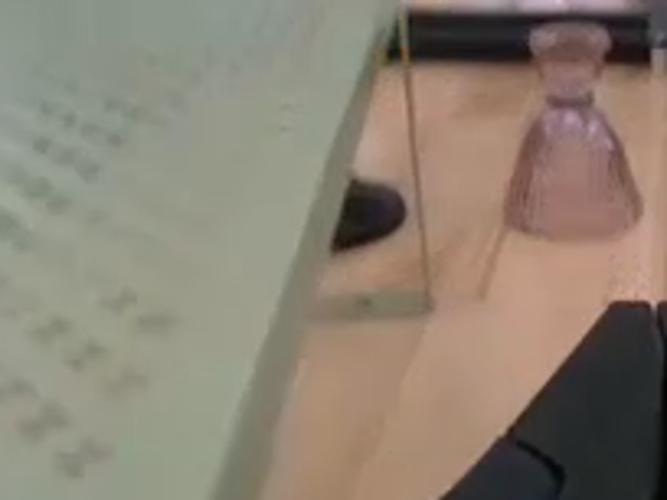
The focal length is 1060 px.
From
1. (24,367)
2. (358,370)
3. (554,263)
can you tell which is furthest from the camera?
(554,263)

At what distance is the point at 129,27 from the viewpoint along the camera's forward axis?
0.36 m

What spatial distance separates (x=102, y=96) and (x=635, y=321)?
235 mm

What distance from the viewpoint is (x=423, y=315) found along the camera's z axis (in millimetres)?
474

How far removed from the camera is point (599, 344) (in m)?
0.09

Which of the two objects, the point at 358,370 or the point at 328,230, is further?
the point at 358,370

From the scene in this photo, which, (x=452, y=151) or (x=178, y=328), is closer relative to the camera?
(x=178, y=328)

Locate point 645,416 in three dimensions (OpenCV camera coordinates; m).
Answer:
(0.023, 0.012, 0.076)

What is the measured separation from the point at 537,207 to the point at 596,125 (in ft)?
0.17

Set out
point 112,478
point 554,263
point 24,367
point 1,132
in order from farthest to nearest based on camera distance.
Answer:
point 554,263 > point 1,132 > point 24,367 > point 112,478

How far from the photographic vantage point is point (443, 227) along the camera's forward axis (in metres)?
0.55

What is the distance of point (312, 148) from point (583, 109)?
29.4 cm

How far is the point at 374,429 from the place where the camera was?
0.41 m

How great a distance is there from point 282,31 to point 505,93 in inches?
15.51

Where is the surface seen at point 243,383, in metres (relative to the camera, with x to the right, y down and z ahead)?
(-0.013, 0.021, 0.174)

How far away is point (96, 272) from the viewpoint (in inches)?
8.52

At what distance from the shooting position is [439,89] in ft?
2.40

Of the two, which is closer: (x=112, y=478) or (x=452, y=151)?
(x=112, y=478)

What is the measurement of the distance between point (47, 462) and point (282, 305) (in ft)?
0.16

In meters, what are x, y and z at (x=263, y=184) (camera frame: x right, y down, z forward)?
(-0.014, -0.015, 0.242)

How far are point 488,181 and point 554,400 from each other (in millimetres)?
516

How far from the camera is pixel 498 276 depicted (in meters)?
0.49

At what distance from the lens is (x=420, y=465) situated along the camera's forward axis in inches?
15.13
